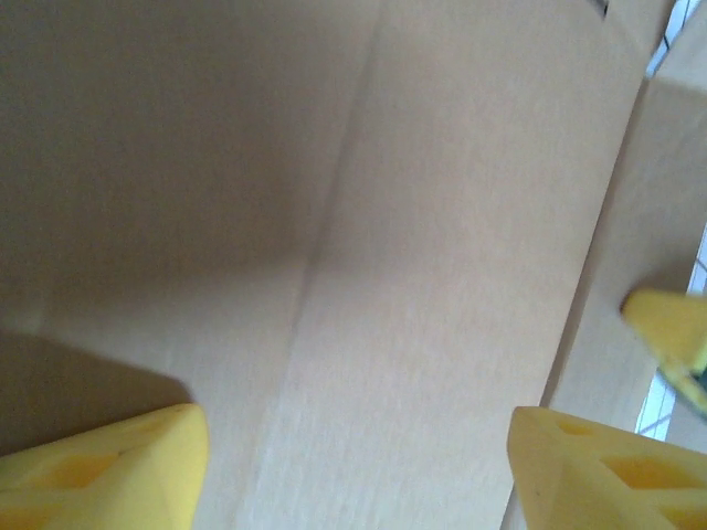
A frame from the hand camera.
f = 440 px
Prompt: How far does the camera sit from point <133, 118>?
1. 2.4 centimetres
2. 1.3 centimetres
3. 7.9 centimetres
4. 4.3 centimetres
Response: 3

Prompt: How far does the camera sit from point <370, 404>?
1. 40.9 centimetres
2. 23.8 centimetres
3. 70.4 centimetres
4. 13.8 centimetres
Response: 4

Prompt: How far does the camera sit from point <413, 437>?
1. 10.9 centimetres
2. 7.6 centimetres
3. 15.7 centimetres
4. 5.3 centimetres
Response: 3

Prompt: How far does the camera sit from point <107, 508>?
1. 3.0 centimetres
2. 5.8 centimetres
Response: 2

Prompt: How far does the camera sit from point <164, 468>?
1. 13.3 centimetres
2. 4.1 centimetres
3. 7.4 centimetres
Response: 3

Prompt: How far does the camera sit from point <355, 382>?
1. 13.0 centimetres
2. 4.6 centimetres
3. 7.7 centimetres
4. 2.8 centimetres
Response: 1

